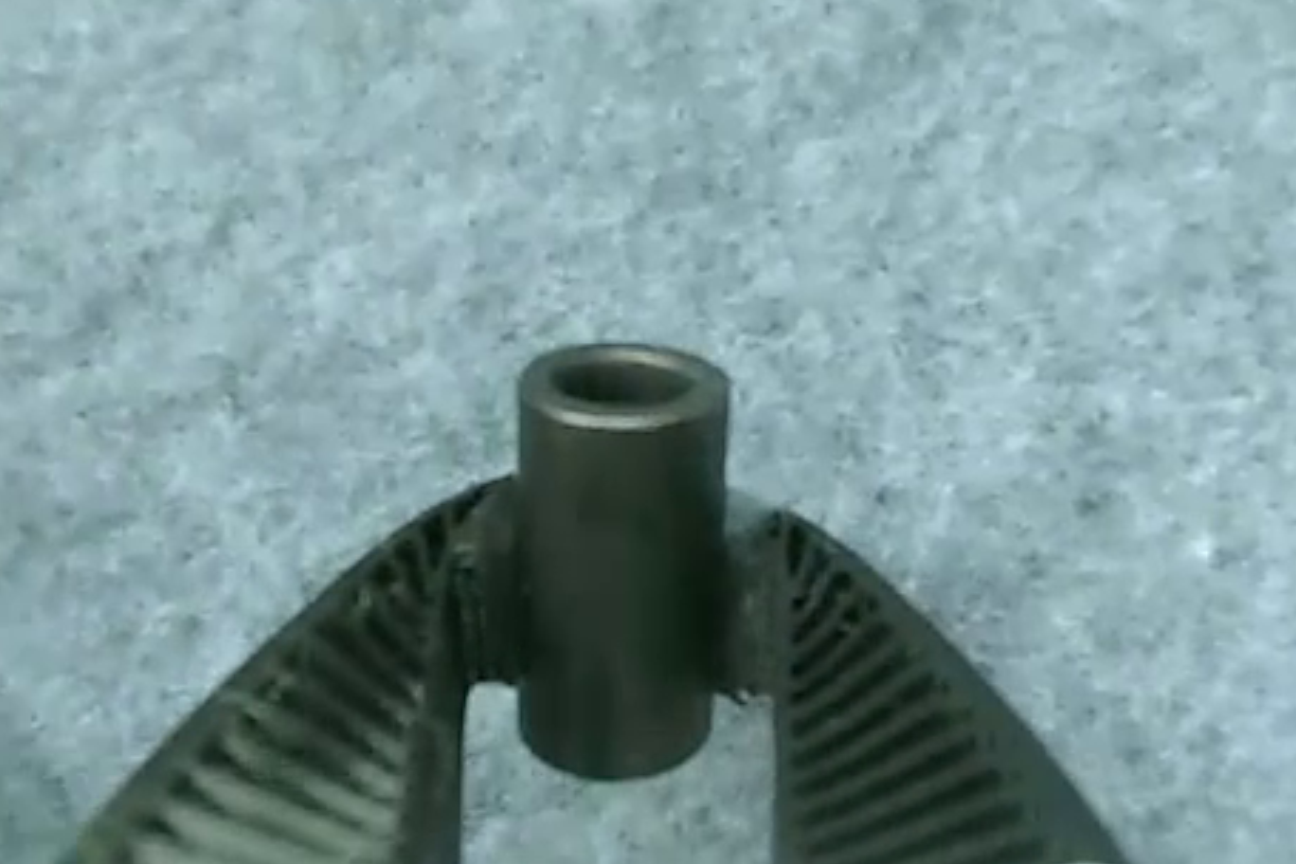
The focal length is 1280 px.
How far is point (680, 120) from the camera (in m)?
0.14
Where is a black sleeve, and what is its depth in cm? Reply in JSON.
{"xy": [618, 504], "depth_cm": 10.4}
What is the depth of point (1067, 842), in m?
0.08
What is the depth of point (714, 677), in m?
0.12
